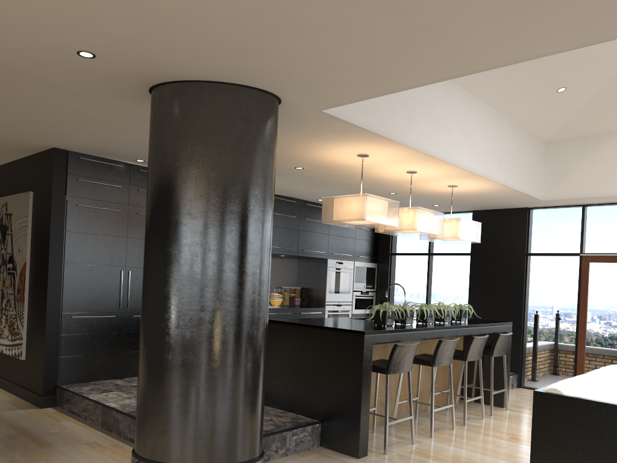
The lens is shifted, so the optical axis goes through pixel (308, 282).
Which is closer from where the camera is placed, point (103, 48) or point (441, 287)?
point (103, 48)

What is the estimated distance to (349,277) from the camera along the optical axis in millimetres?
9246

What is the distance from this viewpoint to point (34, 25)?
9.14 feet

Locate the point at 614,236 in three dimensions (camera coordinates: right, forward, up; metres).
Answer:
(4.21, 7.32, 0.64)

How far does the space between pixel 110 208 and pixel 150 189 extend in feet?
8.80

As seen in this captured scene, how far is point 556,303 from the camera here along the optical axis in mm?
7805

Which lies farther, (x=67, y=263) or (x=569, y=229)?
(x=569, y=229)

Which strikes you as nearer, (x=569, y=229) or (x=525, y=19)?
(x=525, y=19)

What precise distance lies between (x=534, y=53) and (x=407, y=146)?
6.75 feet

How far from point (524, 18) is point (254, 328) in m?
2.36

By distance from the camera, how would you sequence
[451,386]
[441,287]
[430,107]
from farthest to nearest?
[441,287] → [451,386] → [430,107]

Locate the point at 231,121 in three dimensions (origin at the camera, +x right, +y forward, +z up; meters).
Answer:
(-0.51, 3.50, 1.06)

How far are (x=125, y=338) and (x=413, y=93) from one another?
4.13 meters

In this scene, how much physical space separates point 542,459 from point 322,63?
3.10 m

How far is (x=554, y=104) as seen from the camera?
6.28m

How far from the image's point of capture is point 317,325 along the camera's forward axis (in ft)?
15.8

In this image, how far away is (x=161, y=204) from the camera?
11.6 feet

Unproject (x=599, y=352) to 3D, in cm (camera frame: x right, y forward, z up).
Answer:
(401, 732, -96)

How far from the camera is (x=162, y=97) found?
355 cm

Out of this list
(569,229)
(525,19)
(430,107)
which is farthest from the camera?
(569,229)

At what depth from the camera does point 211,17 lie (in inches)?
103

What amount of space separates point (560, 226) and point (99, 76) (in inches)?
263

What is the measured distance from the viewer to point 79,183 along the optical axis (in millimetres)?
5752
